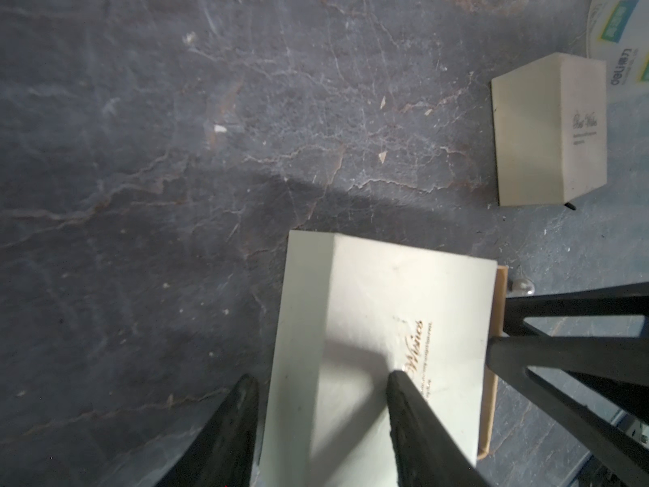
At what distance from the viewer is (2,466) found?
0.242 feet

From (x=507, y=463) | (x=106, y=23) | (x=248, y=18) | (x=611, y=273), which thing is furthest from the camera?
(x=611, y=273)

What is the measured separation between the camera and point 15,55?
69 millimetres

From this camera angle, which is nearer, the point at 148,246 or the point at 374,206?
the point at 148,246

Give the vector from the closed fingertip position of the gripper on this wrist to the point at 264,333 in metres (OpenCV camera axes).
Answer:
(-0.023, -0.014, 0.013)

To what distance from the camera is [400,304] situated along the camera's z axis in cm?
9.7

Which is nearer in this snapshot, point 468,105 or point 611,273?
point 468,105

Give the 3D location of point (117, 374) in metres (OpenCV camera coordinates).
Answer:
(-0.065, 0.038, 0.085)

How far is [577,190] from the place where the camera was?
17.1 centimetres

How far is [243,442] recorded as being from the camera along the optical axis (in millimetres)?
80

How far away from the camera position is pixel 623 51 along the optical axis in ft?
0.79

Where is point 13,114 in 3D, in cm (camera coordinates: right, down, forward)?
(-8.2, -3.2, 7.0)

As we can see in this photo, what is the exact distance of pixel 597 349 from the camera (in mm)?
105

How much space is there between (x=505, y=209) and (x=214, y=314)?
0.660ft

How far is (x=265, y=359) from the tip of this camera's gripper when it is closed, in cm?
2.7

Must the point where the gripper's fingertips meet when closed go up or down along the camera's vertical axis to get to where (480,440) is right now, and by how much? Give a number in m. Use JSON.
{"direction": "down", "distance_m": 0.040}

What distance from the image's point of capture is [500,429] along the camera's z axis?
21.0cm

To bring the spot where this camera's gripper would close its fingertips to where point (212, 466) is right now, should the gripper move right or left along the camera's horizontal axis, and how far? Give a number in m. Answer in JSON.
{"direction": "left", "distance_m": 0.023}

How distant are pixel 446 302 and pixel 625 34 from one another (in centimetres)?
31.5

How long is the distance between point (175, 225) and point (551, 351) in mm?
154

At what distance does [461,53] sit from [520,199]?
0.310ft

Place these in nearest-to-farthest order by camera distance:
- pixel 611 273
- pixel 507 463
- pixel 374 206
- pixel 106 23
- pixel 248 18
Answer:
pixel 106 23
pixel 248 18
pixel 374 206
pixel 507 463
pixel 611 273

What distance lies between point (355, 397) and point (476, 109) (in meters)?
0.17

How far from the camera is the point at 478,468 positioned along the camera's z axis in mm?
197

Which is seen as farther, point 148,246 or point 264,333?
point 264,333

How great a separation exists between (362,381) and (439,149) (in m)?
0.13

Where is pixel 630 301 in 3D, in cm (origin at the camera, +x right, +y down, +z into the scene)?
(14.1, 2.5, 12.8)
